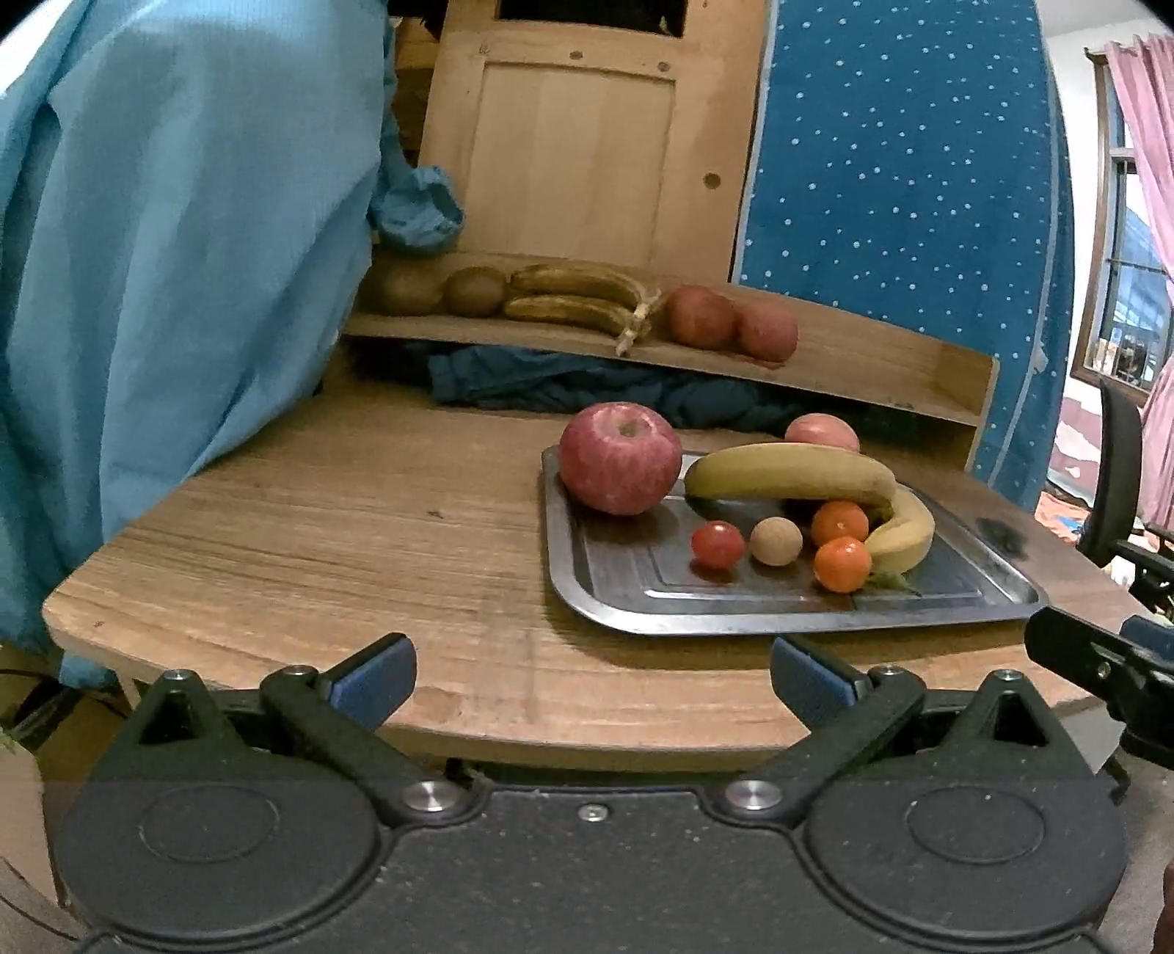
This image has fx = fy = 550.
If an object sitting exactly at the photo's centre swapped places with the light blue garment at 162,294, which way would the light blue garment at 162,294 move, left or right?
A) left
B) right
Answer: B)
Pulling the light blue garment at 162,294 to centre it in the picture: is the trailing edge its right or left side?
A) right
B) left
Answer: B)
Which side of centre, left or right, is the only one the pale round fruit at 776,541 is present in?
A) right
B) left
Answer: A)
